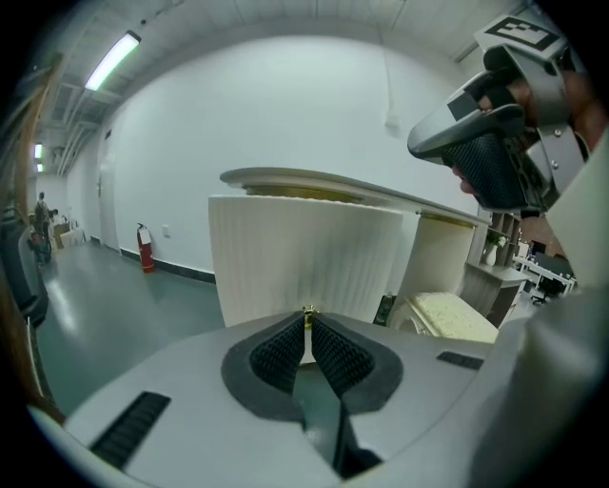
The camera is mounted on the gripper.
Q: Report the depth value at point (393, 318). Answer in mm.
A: 562 millimeters
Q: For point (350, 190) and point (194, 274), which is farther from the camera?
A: point (194, 274)
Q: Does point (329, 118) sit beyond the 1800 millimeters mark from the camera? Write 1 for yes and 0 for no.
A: 0
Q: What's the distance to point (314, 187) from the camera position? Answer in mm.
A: 293 millimeters
